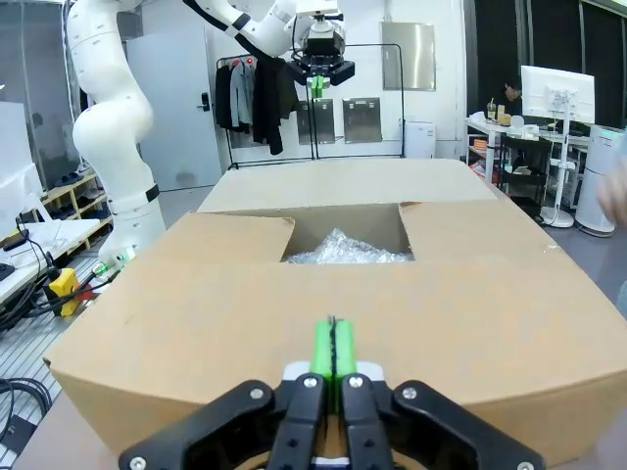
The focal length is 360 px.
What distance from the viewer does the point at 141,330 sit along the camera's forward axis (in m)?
0.177

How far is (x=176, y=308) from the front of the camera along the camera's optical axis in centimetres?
19.5

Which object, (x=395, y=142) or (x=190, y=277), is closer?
(x=190, y=277)

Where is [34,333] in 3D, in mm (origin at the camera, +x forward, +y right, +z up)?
(611, -597, -195)

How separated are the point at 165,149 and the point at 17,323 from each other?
287.7cm

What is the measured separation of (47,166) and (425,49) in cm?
353.7

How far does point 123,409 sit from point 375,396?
126 mm

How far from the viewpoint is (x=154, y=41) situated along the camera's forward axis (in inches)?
109.04

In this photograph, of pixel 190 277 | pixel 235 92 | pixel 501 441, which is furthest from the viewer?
pixel 235 92

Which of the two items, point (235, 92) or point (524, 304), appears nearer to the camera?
point (524, 304)

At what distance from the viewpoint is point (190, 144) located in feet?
10.431

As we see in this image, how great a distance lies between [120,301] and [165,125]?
336.0 centimetres

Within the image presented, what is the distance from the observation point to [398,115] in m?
3.381

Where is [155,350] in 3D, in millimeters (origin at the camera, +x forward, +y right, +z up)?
(162, -74, -52)

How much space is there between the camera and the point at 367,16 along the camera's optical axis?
3.025 m

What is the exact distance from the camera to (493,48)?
2.982 meters

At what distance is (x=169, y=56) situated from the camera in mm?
2828

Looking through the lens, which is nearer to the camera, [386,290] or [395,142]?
[386,290]

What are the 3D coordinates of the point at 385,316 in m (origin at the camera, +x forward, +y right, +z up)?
(0.171, 0.040, -0.035)

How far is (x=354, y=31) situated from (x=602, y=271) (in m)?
3.033

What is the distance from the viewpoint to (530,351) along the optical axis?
146 mm

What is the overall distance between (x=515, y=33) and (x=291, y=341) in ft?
13.799

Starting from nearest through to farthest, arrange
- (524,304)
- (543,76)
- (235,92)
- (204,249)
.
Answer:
(524,304) < (204,249) < (543,76) < (235,92)
